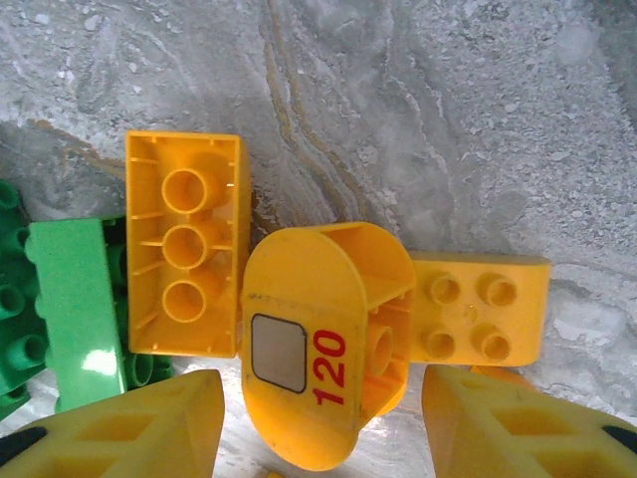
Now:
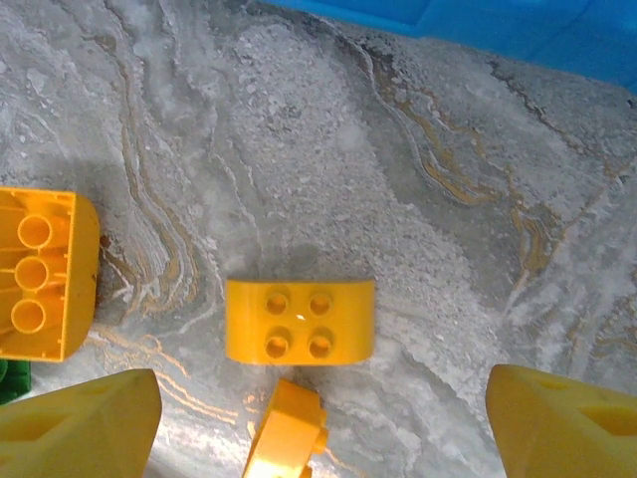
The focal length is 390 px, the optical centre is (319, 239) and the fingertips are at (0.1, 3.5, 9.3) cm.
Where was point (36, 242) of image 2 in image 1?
[186, 205]
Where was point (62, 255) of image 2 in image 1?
[223, 221]
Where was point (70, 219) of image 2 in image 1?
[232, 172]
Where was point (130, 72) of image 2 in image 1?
out of view
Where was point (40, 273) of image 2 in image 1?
[195, 246]
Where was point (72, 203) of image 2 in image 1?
[234, 150]
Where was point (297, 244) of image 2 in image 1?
[500, 193]
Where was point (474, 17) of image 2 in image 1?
out of view
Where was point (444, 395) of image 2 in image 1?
out of view
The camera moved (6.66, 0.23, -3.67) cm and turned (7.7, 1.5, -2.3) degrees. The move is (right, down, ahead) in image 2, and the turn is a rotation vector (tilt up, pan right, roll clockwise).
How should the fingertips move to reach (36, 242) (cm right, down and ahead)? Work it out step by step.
In image 1: (186, 205)
Lens distortion: small
Without the rotation = (186, 205) rotated by (-7.7, -1.5, 2.3) degrees = (175, 252)
Shift in x = 175 − 36 = 139 px
Pixels from centre = 175 − 319 = -144 px
Depth = (focal length × move right − pixels from centre × move ahead) ÷ shift = (390 × 6.66 − (-144) × (-3.67)) ÷ 139 = (2597.4 − 528.48) ÷ 139 = 2068.92 ÷ 139 = 14.9 cm
Right of the camera ≈ -11.0 cm
Down from the camera ≈ 0.1 cm
From the fingertips = (right, down, depth) − fingertips = (-11.0, 0.1, 14.9) − (0.1, 3.5, 9.3) = (-11.1, -3.4, 5.6) cm
Between the fingers? no
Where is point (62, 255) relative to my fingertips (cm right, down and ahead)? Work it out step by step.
In image 1: (223, 221)
Lens distortion: small
Without the rotation = (223, 221) rotated by (-7.7, -1.5, 2.3) degrees = (212, 269)
Shift in x = 212 − 62 = 150 px
Pixels from centre = 212 − 319 = -107 px
Depth = (focal length × move right − pixels from centre × move ahead) ÷ shift = (390 × 6.66 − (-107) × (-3.67)) ÷ 150 = (2597.4 − 392.69) ÷ 150 = 2204.71 ÷ 150 = 14.7 cm
Right of the camera = (x − centre x) × depth ÷ focal length = (62 − 319) × 14.7 ÷ 390 = -9.7 cm
Down from the camera = (y − centre y) × depth ÷ focal length = (255 − 239) × 14.7 ÷ 390 = 0.6 cm
From the fingertips = (right, down, depth) − fingertips = (-9.7, 0.6, 14.7) − (0.1, 3.5, 9.3) = (-9.8, -2.9, 5.4) cm
Between the fingers? no
